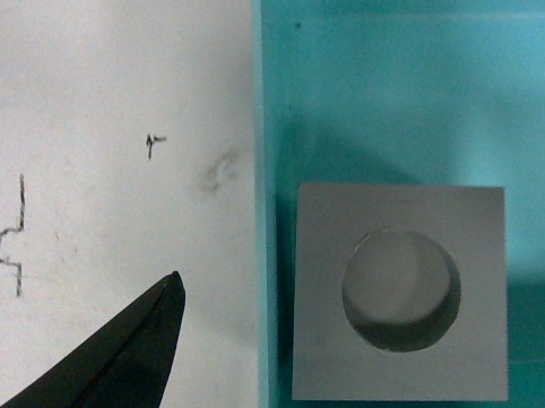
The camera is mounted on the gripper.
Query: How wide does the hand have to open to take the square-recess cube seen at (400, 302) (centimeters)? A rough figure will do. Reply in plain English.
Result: The width across the square-recess cube seen at (400, 302) works out to 9 cm.
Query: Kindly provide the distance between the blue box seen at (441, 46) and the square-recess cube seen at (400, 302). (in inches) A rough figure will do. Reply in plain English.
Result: The 3D distance between the blue box seen at (441, 46) and the square-recess cube seen at (400, 302) comes to 7 in.
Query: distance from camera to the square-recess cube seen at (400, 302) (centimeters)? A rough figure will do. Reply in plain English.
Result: The camera sees the square-recess cube seen at (400, 302) at a depth of 19 cm.
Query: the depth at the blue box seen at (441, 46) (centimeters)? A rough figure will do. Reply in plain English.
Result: The z-distance from the camera to the blue box seen at (441, 46) is 28 cm.
